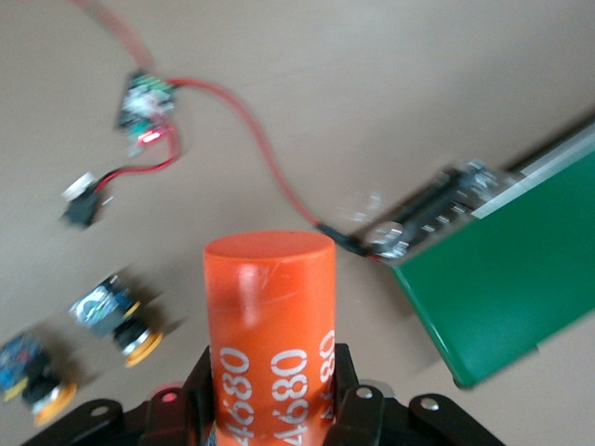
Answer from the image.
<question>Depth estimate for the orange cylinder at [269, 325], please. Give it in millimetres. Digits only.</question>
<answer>112</answer>
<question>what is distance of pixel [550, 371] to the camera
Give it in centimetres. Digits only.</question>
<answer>43.1</answer>
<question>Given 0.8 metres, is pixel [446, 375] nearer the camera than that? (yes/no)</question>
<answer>Yes</answer>
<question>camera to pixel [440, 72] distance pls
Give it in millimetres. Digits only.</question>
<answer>324</answer>
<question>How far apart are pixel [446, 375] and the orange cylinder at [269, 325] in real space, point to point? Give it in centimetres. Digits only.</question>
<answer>37.8</answer>
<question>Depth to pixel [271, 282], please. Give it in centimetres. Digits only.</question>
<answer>10.9</answer>
